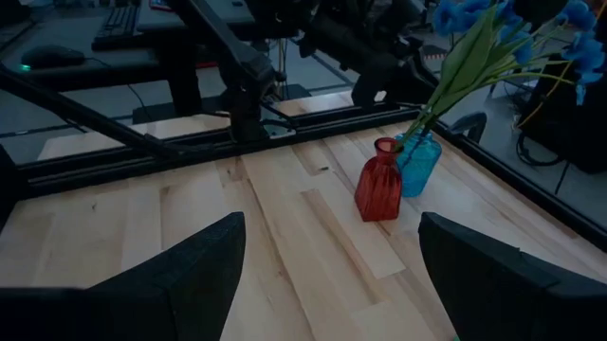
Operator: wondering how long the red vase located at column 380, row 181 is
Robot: 11.1 centimeters
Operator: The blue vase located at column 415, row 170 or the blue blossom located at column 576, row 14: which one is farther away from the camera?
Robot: The blue vase
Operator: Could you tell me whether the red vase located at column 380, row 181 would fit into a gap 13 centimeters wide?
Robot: Yes
